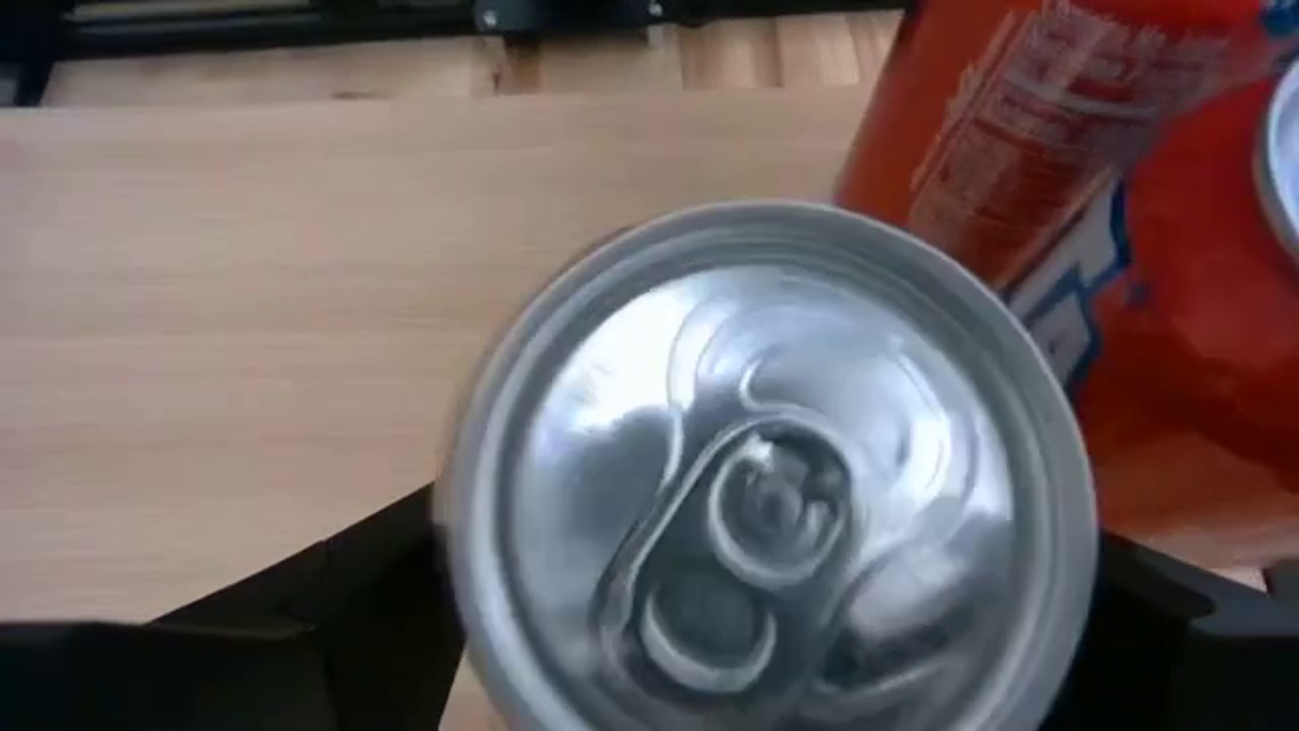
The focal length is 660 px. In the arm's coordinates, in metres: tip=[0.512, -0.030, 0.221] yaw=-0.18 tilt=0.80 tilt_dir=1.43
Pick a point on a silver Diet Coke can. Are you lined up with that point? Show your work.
Silver Diet Coke can: pixel (768, 466)
Spot straight below the gripper: (705, 481)
Error right in the image: about 0.004 m
Error up in the image: about -0.011 m, after correcting for the viewing angle (in raw pixels, the point is above the landing spot)
Image right, in the arm's axes = (cos(yaw), sin(yaw)) = (cos(-0.18), sin(-0.18)) = (0.984, -0.179)
Image up, in the arm's axes = (-sin(yaw), cos(yaw)) = (0.179, 0.984)
Move = error right * image right + error up * image up = 0.004 * (0.984, -0.179) + (-0.011) * (0.179, 0.984) = (0.002, -0.012) m
Target = tip + move = (0.512, -0.030) + (0.002, -0.012) = (0.514, -0.042) m
Length of the move = sqrt(0.002^2 + (-0.012)^2) = 0.012 m
Lined up (within 0.02 m)? 0.012 < 0.02, so yes
